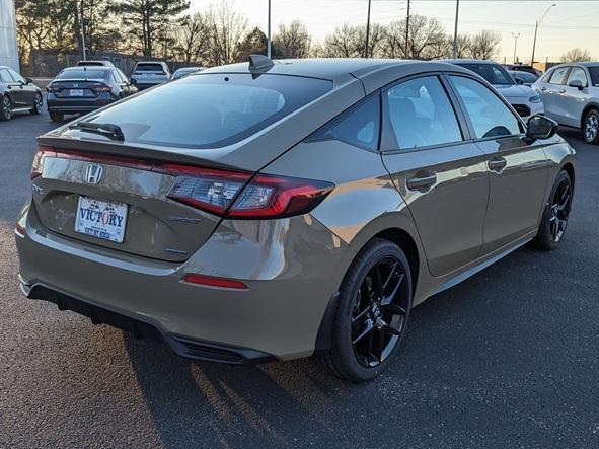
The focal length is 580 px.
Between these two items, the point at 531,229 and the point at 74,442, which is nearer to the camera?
the point at 74,442

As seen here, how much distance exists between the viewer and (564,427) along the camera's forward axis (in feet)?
8.62

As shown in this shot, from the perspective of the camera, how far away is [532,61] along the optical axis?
79.0 m

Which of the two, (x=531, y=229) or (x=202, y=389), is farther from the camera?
(x=531, y=229)

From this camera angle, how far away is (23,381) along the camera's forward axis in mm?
2847

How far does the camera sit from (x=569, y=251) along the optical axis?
524 centimetres

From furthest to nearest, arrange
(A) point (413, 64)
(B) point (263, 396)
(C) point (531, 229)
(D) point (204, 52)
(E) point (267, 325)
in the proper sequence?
(D) point (204, 52), (C) point (531, 229), (A) point (413, 64), (B) point (263, 396), (E) point (267, 325)

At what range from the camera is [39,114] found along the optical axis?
1851 cm

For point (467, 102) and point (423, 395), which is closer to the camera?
point (423, 395)

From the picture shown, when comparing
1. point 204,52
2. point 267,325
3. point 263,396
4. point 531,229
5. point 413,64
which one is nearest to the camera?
point 267,325

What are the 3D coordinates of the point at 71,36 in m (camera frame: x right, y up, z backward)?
(-20.43, 16.80, -51.39)

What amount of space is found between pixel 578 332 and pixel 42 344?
3181 mm

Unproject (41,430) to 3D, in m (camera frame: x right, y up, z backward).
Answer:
(-1.11, -0.88, -2.48)

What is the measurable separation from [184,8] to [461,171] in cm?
5789

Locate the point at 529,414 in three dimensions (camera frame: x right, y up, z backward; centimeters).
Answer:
(107, -88, -272)

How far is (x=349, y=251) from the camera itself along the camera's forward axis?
2577 millimetres

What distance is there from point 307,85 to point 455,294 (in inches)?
78.6

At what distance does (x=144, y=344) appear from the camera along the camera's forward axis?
10.7 ft

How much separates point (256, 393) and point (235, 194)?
1.08 meters

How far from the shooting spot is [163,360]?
3.09m

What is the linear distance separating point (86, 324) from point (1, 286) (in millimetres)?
980

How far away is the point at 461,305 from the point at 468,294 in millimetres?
238

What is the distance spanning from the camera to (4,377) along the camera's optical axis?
2.88 m
